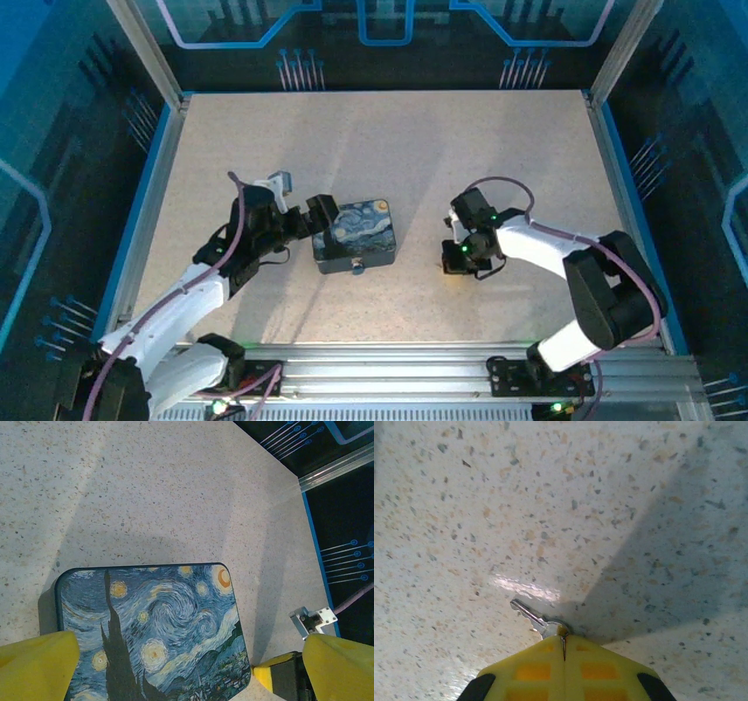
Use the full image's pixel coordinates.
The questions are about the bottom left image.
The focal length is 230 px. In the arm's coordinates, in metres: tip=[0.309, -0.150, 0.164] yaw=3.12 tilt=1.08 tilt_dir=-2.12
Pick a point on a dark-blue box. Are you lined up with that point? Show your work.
Dark-blue box: at (157, 613)
Where the gripper would land, going straight down: (108, 647)
Gap right in the image ≈ 0.036 m
Gap up in the image ≈ 0.027 m
Image right, in the arm's axes = (cos(yaw), sin(yaw)) = (cos(3.12), sin(3.12)) = (-1.000, 0.022)
Image up, in the arm's axes = (-sin(yaw), cos(yaw)) = (-0.022, -1.000)
Move = gap right × image right + gap up × image up = 0.036 × (-1.000, 0.022) + 0.027 × (-0.022, -1.000) = (-0.037, -0.026) m
Target = tip + move = (0.309, -0.150) + (-0.037, -0.026) = (0.272, -0.176) m
Length of the move = √((-0.037)² + (-0.026)²) = 0.045 m
Lined up (within 0.02 m)? 0.045 ≥ 0.02, so no
